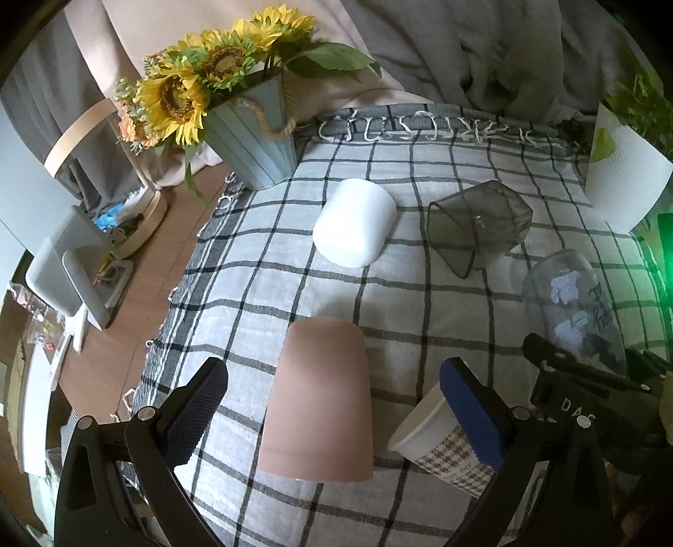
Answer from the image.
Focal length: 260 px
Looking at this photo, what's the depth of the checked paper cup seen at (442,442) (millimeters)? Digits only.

107

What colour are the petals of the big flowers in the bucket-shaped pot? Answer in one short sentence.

The petals are yellow.

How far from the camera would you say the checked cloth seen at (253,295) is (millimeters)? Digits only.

263

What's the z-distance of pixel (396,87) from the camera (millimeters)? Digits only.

345

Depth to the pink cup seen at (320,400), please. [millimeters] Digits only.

137

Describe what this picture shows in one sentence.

A black gripper reaches over several cups lying on a cloth-covered surface, with potted flowers and greenery at the back and curtains behind them.

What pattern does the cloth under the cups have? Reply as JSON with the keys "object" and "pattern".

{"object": "cloth", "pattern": "checked grid of dark lines"}

